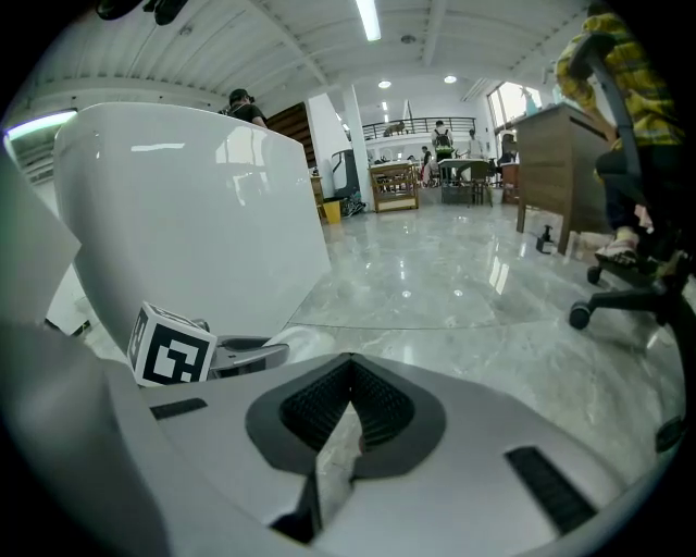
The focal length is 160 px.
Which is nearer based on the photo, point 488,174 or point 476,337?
point 476,337

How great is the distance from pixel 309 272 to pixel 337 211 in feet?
5.792

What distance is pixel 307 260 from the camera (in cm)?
60.0

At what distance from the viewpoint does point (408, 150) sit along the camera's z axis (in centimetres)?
523.7

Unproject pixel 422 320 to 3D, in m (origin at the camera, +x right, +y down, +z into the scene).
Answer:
(0.180, 0.111, 0.378)

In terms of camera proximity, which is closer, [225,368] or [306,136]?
[225,368]

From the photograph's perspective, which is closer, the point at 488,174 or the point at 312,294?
the point at 312,294

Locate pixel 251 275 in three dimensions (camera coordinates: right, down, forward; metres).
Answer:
(-0.231, 0.000, 0.355)

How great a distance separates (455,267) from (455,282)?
11.9 cm

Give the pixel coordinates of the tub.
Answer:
(196, 217)

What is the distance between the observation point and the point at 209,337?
0.120 m

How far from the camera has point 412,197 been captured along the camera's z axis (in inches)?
91.97

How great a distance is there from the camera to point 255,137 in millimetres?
330

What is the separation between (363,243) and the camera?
106.4cm

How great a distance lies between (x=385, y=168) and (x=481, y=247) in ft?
7.745

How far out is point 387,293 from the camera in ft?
1.677

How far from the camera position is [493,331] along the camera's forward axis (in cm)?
29.1

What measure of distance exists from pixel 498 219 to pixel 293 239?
1789 millimetres
